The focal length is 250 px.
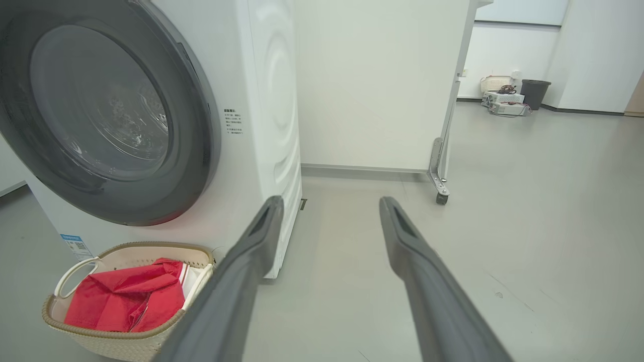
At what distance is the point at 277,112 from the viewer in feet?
1.951

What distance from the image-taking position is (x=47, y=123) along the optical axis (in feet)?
1.615

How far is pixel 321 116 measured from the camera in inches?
40.75

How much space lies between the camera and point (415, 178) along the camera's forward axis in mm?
1230

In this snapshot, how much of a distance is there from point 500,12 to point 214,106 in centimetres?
345.4

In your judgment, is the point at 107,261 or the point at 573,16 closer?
the point at 107,261

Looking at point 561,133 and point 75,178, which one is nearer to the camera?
point 75,178

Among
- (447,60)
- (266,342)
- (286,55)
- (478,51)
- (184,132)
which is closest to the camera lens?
(184,132)

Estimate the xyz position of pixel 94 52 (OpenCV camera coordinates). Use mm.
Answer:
(-400, -264, 414)

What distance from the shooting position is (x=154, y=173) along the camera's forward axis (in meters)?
0.516

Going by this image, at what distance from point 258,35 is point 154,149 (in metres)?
0.318

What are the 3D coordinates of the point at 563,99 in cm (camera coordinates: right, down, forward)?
(239.9, -101.5, 234.3)

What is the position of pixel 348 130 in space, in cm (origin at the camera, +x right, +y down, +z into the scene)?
(11.5, -30.3, 105.3)

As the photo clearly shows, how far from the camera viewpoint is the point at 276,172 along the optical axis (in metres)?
0.616

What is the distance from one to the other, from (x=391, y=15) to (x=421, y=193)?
68.3 centimetres

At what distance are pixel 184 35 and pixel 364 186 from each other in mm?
914

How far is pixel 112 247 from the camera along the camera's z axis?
0.585 m

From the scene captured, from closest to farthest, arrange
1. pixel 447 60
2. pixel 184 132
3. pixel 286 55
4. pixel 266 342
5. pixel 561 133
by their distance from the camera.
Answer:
pixel 184 132 < pixel 266 342 < pixel 286 55 < pixel 447 60 < pixel 561 133

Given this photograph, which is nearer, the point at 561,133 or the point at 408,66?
the point at 408,66

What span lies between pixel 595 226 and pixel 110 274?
1.475m

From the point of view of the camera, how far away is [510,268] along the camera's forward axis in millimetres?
701

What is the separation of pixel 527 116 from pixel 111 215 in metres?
3.278

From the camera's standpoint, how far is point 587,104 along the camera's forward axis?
7.616 ft
